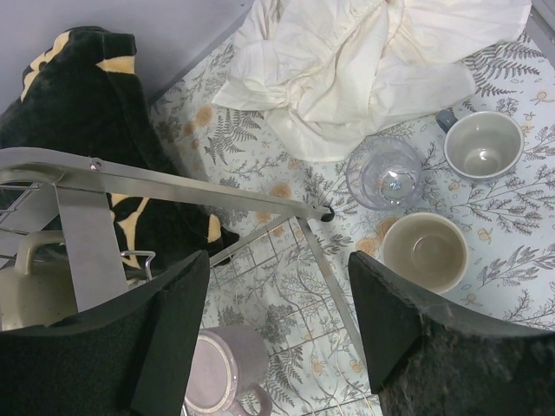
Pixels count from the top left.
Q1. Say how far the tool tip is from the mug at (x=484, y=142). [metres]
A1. 0.352 metres

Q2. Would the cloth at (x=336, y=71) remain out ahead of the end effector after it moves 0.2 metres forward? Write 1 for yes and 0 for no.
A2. 1

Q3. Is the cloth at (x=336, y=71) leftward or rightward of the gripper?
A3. right

